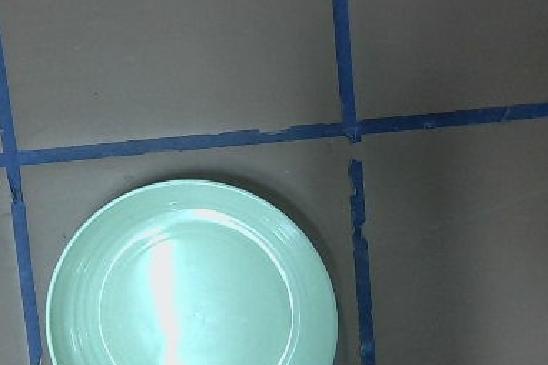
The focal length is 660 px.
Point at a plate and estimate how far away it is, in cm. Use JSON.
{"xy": [191, 325], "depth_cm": 48.3}
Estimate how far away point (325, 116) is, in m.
0.463
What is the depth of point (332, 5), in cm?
45.3
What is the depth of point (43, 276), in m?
0.487
